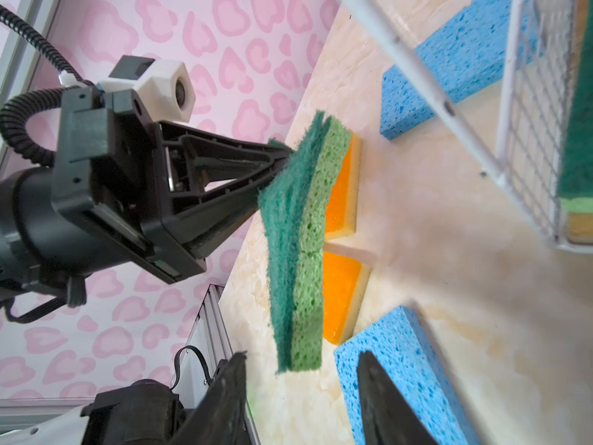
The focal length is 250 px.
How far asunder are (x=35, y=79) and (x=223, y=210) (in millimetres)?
475

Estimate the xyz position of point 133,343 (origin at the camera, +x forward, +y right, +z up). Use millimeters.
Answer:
(549, -357, -249)

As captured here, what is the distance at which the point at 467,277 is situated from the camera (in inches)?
6.17

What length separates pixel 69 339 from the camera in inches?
19.49

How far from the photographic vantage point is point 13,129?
0.12 meters

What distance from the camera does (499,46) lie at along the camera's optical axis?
171 millimetres

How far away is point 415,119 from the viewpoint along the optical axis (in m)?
0.23

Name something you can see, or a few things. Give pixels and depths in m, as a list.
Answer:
- dark green sponge (292, 247): 0.108 m

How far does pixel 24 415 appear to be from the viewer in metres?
0.46

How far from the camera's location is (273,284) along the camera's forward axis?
0.11 meters

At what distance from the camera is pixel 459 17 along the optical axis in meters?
0.21

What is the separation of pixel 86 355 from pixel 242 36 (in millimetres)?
682

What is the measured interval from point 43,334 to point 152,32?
1.829 ft

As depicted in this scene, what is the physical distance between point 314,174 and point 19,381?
70.7 centimetres

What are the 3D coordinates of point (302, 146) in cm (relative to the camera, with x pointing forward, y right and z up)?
(12.2, 0.3, 3.4)

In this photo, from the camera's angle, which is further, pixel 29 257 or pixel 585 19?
pixel 585 19

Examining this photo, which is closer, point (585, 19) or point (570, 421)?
point (570, 421)
